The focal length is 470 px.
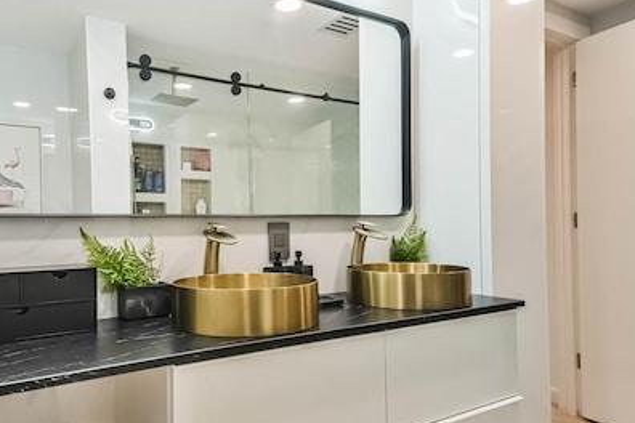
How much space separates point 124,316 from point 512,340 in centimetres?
120

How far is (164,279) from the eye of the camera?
1.36 metres

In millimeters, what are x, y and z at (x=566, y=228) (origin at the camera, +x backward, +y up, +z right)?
(-2818, -101, 1362)

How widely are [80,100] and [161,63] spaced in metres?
0.27

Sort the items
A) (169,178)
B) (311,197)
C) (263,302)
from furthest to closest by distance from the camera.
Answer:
(311,197) > (169,178) > (263,302)

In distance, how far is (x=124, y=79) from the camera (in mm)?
1290

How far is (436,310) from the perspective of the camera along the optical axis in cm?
142

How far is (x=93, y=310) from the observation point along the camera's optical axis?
3.51ft

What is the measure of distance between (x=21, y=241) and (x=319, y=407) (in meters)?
0.85

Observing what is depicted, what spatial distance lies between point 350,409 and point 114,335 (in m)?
0.59

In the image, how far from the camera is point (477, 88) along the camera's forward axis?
1.88 metres

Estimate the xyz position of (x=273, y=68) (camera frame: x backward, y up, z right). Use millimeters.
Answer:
(-1624, 489, -159)

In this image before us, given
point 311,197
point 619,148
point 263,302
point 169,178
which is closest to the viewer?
point 263,302

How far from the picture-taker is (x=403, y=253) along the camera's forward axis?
1.90 meters

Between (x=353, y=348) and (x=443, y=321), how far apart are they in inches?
13.1

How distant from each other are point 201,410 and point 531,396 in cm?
162

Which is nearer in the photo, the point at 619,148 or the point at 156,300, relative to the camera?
the point at 156,300

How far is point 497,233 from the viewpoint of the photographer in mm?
1858

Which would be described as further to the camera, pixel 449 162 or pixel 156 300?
pixel 449 162

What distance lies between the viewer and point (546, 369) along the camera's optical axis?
2076 millimetres

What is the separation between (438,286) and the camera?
4.74ft

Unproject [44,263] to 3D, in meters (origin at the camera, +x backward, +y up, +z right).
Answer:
(-1.14, -0.14, -0.72)

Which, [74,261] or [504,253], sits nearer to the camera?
[74,261]
